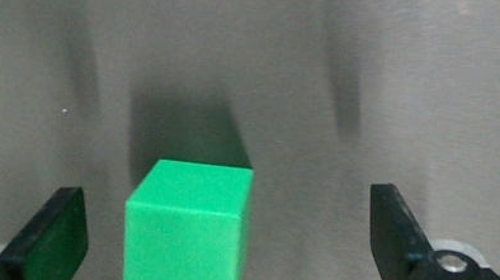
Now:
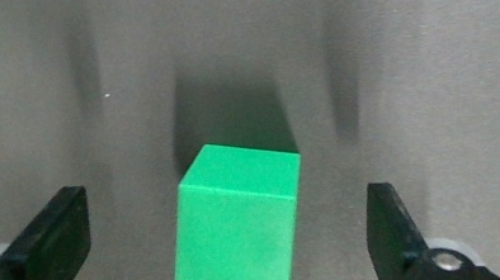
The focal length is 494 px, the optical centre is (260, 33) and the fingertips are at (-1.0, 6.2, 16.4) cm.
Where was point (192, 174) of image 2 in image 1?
[141, 190]
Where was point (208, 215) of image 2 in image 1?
[155, 232]
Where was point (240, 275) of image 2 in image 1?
out of view
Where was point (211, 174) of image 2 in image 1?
[159, 191]
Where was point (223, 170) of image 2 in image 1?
[172, 187]
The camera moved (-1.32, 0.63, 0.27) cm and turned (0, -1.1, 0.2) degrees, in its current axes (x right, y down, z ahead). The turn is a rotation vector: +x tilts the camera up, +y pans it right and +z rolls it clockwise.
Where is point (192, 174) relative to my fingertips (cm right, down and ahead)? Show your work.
Same point in image 1: (141, 190)
Lens distortion: small
Corrected for the turn = (141, 190) rotated by (0, 1.1, -0.2) degrees = (152, 190)
Disparity in x = 152 - 192 = -40 px
Pixels from centre = 152 - 260 = -108 px
Depth = (focal length · move right - pixels from centre · move ahead) / disparity = (494 · (-1.32) - (-108) · 0.27) / (-40) = (-652.08 - (-29.16)) / (-40) = -622.92 / (-40) = 15.6 cm
Right of the camera = (x - centre x) · depth / focal length = (192 - 260) · 15.6 / 494 = -2.1 cm
Down from the camera = (y - centre y) · depth / focal length = (174 - 33) · 15.6 / 494 = 4.5 cm
From the fingertips = (right, down, depth) - fingertips = (-2.1, 4.5, 15.6) - (-1.0, 6.2, 16.4) = (-1.1, -1.7, -0.8) cm
Would the fingertips close on that exact spot? no
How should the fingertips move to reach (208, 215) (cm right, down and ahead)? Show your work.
Same point in image 1: (155, 232)
Lens distortion: small
Corrected for the turn = (155, 232) rotated by (0, 1.1, -0.2) degrees = (166, 232)
Disparity in x = 166 - 208 = -42 px
Pixels from centre = 166 - 260 = -94 px
Depth = (focal length · move right - pixels from centre · move ahead) / disparity = (494 · (-1.32) - (-94) · 0.27) / (-42) = (-652.08 - (-25.38)) / (-42) = -626.7 / (-42) = 14.9 cm
Right of the camera = (x - centre x) · depth / focal length = (208 - 260) · 14.9 / 494 = -1.6 cm
Down from the camera = (y - centre y) · depth / focal length = (215 - 33) · 14.9 / 494 = 5.5 cm
From the fingertips = (right, down, depth) - fingertips = (-1.6, 5.5, 14.9) - (-1.0, 6.2, 16.4) = (-0.6, -0.7, -1.5) cm
Would the fingertips close on that exact spot? yes
